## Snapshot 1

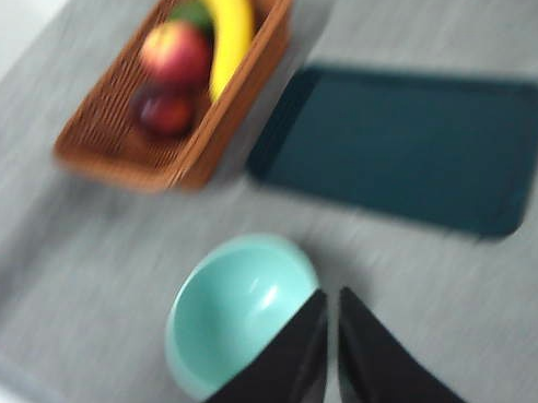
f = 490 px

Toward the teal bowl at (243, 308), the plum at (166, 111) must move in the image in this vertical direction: down.
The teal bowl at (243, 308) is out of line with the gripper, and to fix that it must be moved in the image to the right.
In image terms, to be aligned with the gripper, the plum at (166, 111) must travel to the right.
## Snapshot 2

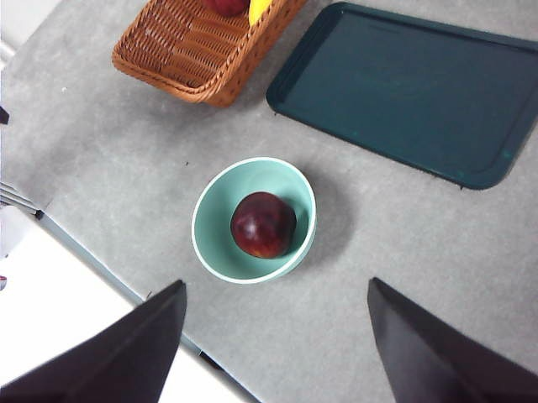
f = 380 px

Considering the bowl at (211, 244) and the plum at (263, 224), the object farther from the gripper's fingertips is the bowl.
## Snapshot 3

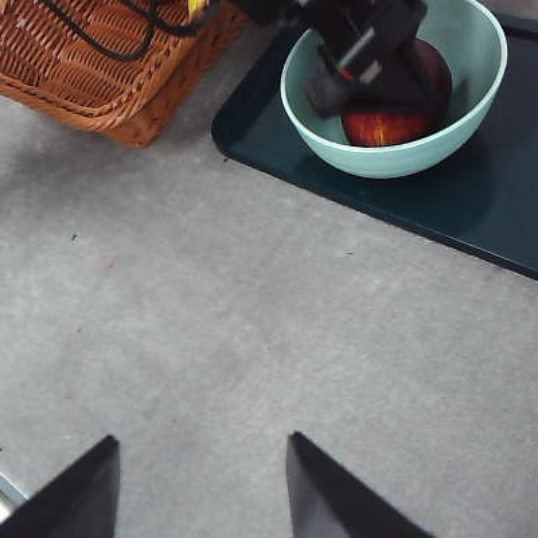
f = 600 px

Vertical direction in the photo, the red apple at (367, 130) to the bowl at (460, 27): up.
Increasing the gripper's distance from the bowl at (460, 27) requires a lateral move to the left.
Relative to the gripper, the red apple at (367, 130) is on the right.
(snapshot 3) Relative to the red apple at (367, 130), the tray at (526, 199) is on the right in the image.
